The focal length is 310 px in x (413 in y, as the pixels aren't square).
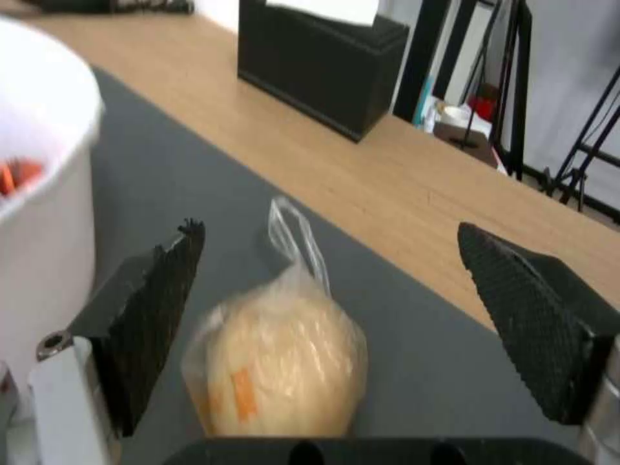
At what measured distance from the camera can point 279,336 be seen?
152 millimetres

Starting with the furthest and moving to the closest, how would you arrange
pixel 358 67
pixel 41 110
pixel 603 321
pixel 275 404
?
pixel 358 67, pixel 41 110, pixel 275 404, pixel 603 321

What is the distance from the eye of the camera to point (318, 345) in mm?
157

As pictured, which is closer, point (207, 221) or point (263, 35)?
point (207, 221)

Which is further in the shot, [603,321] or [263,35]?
[263,35]

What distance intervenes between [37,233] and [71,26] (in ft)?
1.49

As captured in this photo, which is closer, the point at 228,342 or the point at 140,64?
the point at 228,342

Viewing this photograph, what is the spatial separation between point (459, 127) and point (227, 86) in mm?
629

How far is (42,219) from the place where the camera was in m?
0.14

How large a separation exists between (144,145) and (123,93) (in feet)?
0.31

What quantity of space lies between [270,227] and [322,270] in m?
0.05

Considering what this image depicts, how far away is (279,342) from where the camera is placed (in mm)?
151

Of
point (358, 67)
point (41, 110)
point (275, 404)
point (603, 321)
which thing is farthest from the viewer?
point (358, 67)

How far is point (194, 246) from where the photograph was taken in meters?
0.12

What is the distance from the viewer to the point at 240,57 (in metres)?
0.43

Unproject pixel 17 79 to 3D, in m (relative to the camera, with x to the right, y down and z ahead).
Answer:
(-0.194, -0.075, 0.206)

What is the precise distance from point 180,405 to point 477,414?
0.19 meters

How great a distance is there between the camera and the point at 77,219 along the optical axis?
17.0 centimetres

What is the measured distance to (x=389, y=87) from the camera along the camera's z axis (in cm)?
42.3

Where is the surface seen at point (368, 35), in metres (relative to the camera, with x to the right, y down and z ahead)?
(0.061, -0.162, 0.346)

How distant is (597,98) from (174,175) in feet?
8.98

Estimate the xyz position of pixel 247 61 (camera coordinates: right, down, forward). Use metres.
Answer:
(-0.089, -0.175, 0.430)

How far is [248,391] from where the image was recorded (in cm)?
14.1
